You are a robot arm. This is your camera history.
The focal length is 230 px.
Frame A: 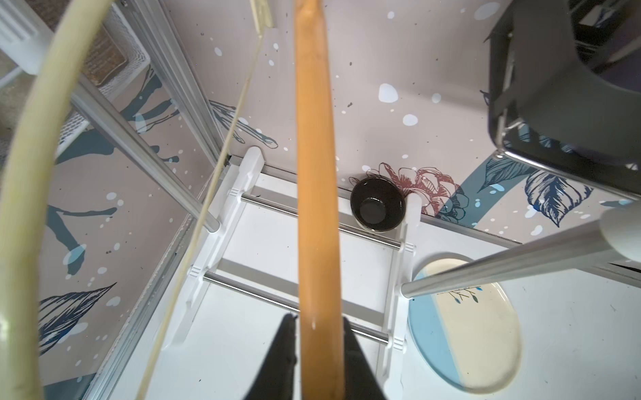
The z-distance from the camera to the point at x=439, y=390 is 16 inches.
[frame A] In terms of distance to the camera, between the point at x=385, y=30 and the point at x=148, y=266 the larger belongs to the point at x=148, y=266.
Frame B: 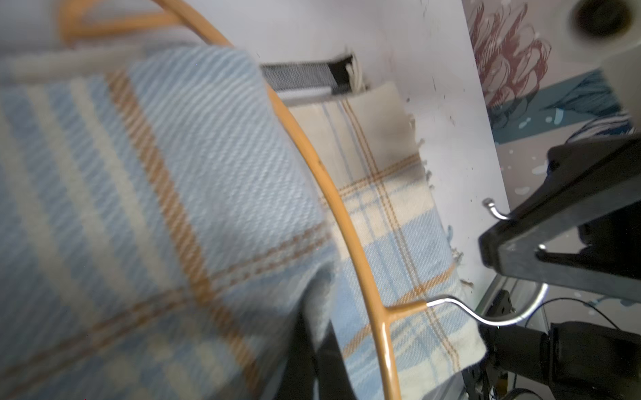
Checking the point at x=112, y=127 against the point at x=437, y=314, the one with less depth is the point at x=112, y=127.
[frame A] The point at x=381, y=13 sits 10 inches from the camera.
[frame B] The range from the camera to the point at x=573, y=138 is 18 inches.
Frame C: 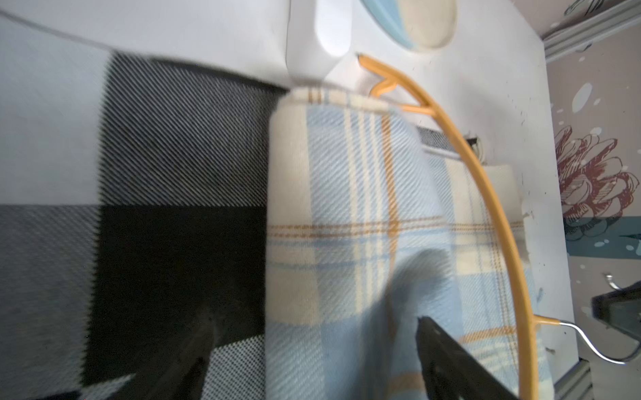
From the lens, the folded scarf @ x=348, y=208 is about 5 inches away.
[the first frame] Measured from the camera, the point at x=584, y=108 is 5 inches away.
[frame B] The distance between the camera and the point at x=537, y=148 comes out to 20 inches.
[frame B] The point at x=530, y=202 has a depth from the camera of 4 inches.
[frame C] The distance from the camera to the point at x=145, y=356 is 4 inches.
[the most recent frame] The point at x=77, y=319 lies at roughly 4 inches from the camera.
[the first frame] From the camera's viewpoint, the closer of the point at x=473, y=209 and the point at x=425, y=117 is the point at x=425, y=117.
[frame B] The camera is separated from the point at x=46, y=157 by 2 inches.
